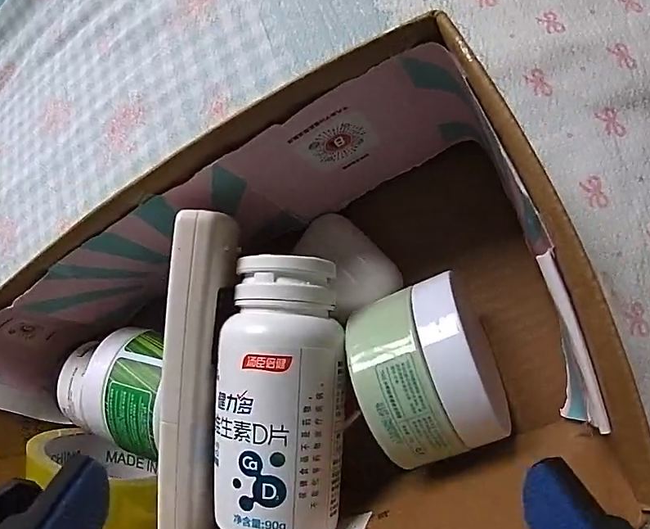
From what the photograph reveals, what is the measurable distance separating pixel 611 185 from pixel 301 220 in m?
0.142

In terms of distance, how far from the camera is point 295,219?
23.7 cm

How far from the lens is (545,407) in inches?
7.59

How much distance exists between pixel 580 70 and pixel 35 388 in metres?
0.340

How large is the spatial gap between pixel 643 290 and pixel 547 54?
0.111 m

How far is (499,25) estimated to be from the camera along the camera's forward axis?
21.2cm

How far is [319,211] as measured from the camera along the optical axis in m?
0.236

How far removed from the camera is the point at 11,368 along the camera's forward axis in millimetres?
258

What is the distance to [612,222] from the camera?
0.183 m

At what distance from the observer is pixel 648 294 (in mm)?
174

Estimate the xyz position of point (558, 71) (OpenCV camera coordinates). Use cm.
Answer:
(10.4, -8.8, 19.8)

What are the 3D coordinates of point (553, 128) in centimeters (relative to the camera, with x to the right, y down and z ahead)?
(9.9, -6.0, 19.8)

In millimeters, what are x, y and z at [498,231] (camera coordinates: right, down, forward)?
(76, -15, 212)

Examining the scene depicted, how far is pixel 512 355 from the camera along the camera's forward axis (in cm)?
20.2

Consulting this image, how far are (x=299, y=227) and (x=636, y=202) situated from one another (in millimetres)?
155

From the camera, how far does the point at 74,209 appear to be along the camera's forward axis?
326 mm
